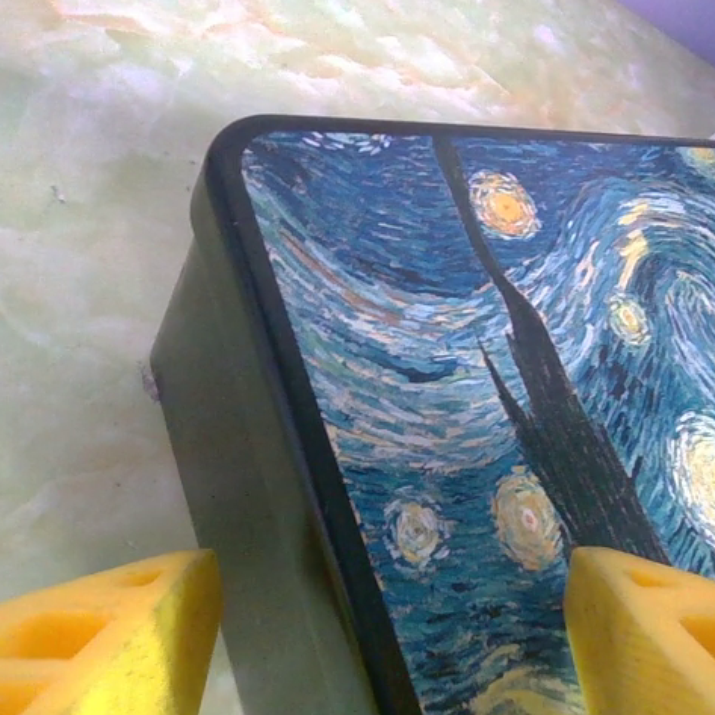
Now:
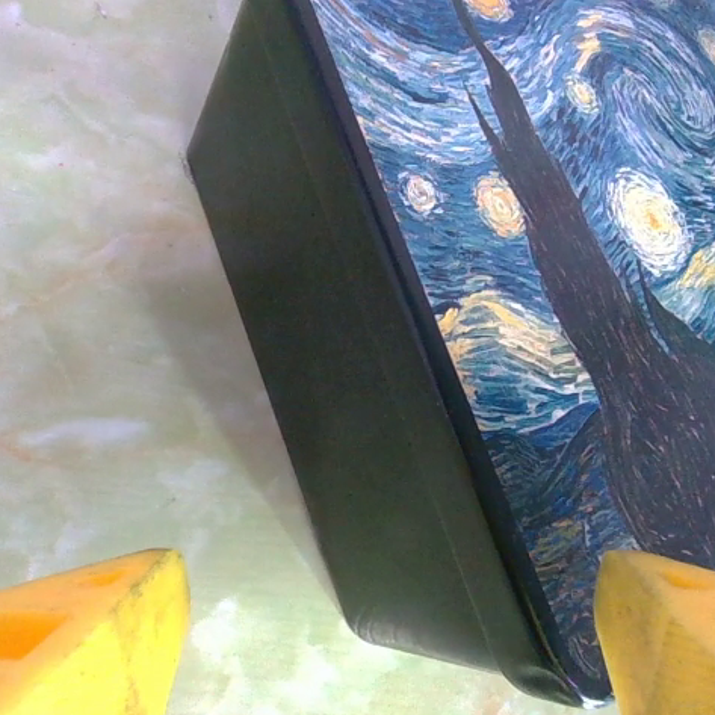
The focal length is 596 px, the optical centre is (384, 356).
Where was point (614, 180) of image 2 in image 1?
[675, 436]
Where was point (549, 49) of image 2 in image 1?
[586, 264]
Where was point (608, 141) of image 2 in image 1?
[664, 380]
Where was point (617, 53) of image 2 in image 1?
[668, 252]
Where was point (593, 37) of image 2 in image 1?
[638, 235]
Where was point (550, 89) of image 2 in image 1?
[590, 322]
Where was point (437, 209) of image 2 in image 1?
[440, 551]
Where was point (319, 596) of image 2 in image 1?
out of view
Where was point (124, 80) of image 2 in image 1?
[78, 278]
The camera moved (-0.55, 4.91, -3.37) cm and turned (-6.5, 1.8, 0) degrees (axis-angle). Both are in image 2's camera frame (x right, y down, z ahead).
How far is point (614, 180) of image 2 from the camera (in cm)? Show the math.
In image 1: (675, 436)
Lens distortion: small
Without the rotation = (675, 436) rotated by (6.5, -1.8, 0) degrees = (650, 367)
Shift in y = 367 - 180 = 187 px
Pixels from centre = 367 - 356 = 11 px
Depth = (focal length * move down - pixels from centre * move ahead) / shift = (596 * 4.91 - 11 * (-3.37)) / 187 = (2926.36 - (-37.07)) / 187 = 2963.43 / 187 = 15.8 cm
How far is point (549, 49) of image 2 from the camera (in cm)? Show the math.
In image 1: (586, 264)
Lens distortion: small
Without the rotation = (586, 264) rotated by (6.5, -1.8, 0) degrees = (570, 195)
Shift in y = 195 - 49 = 146 px
Pixels from centre = 195 - 356 = -161 px
Depth = (focal length * move down - pixels from centre * move ahead) / shift = (596 * 4.91 - (-161) * (-3.37)) / 146 = (2926.36 - 542.57) / 146 = 2383.79 / 146 = 16.3 cm
